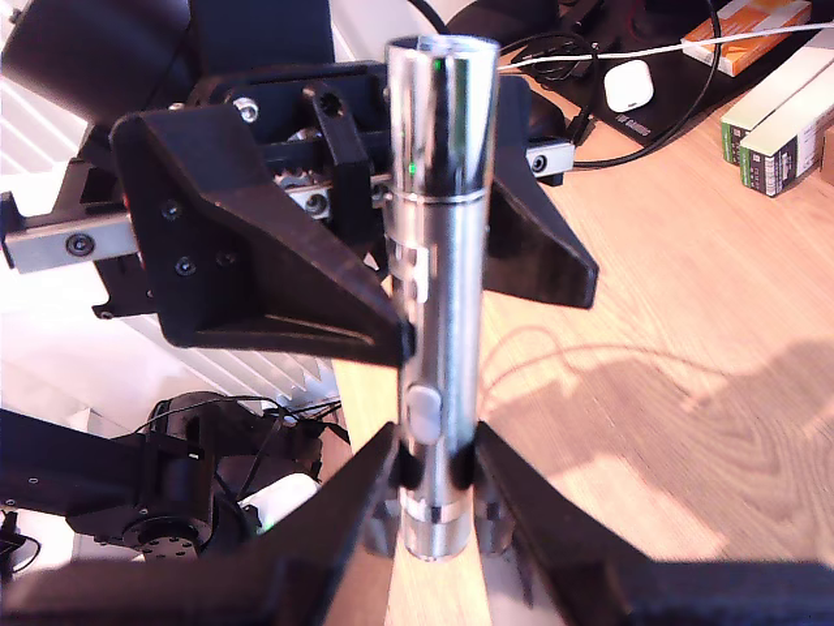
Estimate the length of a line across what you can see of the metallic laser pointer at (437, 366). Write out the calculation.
Real size ≈ 9.9 cm
Edges: (434, 560), (443, 37)
Apparent size = √((443 - 434)² + (560 - 37)²) = 523 px
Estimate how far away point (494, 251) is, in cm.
15.5
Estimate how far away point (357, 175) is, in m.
0.166
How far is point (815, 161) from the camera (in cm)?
49.7
